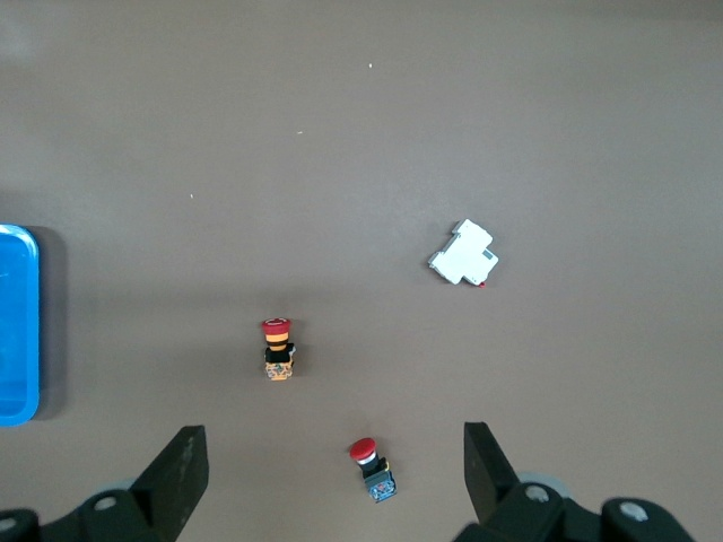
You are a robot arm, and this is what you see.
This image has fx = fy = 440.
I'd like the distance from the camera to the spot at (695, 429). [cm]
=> 61.6
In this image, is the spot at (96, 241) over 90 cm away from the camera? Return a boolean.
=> false
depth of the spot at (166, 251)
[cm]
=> 58.5
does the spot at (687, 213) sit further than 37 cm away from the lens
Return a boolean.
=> true
